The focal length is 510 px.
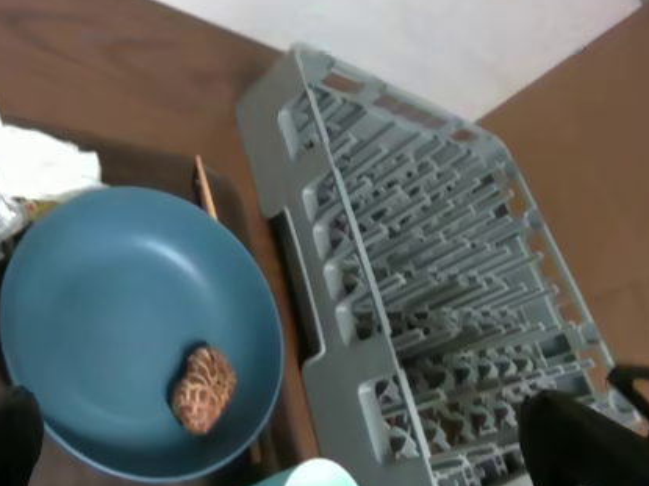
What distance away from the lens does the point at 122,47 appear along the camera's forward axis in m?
0.491

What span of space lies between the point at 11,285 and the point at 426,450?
0.302 meters

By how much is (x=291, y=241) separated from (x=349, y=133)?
222 millimetres

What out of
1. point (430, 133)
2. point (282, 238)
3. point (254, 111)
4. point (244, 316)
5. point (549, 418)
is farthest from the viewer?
point (430, 133)

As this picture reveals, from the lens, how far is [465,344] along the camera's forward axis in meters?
0.633

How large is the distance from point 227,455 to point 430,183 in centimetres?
51.5

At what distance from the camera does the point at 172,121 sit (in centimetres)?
49.4

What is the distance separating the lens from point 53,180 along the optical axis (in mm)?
346

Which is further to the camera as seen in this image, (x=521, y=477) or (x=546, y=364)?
(x=546, y=364)

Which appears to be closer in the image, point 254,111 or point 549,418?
point 549,418

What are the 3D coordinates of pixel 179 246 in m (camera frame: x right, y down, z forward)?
(-0.117, 0.003, 0.402)

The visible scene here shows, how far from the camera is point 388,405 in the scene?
41.3cm

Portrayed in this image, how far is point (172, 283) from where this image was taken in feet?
1.313

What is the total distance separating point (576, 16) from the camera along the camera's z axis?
875mm

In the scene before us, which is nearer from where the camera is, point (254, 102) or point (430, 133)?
point (254, 102)

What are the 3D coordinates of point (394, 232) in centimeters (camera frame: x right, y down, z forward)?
(8.8, -1.4, 65.8)

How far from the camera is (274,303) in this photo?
0.404m

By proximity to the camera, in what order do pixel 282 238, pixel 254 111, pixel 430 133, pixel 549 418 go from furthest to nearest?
pixel 430 133 → pixel 254 111 → pixel 282 238 → pixel 549 418

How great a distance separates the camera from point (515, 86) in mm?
1017

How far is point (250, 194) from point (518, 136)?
0.695m

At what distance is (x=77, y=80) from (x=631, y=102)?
2.907 feet

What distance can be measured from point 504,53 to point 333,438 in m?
0.746

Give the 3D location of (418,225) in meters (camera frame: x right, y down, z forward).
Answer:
(0.121, -0.023, 0.676)
